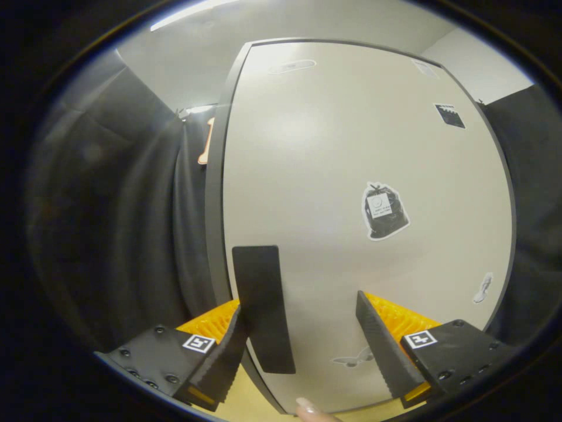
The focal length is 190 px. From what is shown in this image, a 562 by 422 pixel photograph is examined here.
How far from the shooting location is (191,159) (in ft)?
2.75

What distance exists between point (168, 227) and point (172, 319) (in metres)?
0.47

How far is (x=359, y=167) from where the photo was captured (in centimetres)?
15.7

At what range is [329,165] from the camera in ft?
0.53

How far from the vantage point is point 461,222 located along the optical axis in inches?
5.30

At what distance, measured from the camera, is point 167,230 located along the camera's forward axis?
0.74m

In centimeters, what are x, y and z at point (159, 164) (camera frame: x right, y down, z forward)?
(-58.3, -25.3, 75.1)

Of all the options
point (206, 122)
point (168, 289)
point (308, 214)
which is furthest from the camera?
point (206, 122)

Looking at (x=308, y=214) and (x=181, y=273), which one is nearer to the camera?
(x=308, y=214)

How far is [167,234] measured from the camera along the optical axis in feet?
2.40

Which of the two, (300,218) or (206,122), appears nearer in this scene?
(300,218)

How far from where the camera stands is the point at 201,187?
0.79 metres

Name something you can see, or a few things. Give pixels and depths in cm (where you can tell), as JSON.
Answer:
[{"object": "black flat handle", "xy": [262, 308]}, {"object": "small dark square", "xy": [449, 116]}, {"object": "shoe cabinet door", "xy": [340, 152], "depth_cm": 16.1}]

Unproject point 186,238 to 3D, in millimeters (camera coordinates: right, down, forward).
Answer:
(-406, 128, 740)

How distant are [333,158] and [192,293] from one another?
0.81m

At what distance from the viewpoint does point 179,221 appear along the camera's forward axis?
76.0cm

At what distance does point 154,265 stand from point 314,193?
31.05 inches

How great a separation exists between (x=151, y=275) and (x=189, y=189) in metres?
0.46
